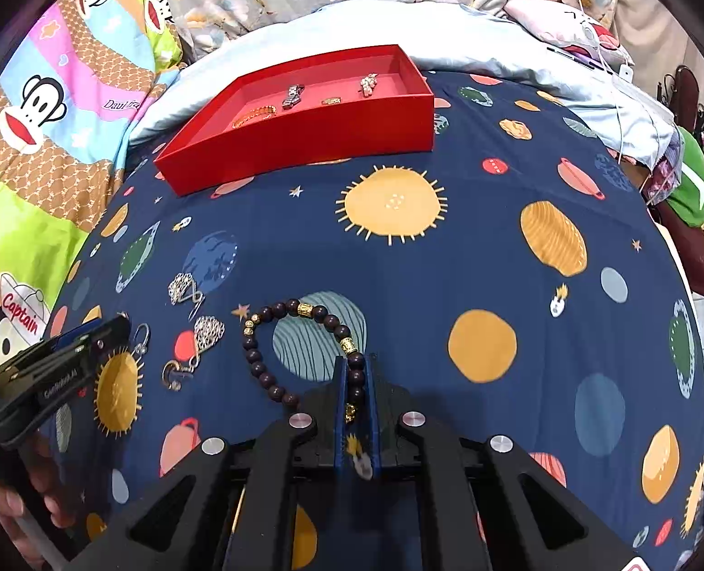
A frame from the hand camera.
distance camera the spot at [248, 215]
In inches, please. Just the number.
8

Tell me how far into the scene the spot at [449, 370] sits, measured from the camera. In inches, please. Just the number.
5

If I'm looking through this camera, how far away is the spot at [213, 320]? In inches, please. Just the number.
6

